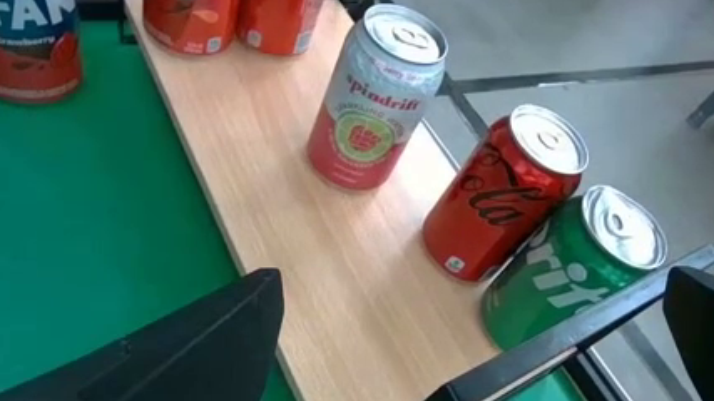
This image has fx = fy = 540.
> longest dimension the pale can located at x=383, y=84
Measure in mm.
about 127 millimeters
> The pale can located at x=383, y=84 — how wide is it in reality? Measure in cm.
about 6.0 centimeters
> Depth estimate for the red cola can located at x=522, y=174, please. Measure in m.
about 0.311 meters
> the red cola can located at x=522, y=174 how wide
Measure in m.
about 0.059 meters
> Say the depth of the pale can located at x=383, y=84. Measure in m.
about 0.321 meters
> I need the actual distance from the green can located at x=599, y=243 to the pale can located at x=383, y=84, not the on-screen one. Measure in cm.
about 15.3 centimeters
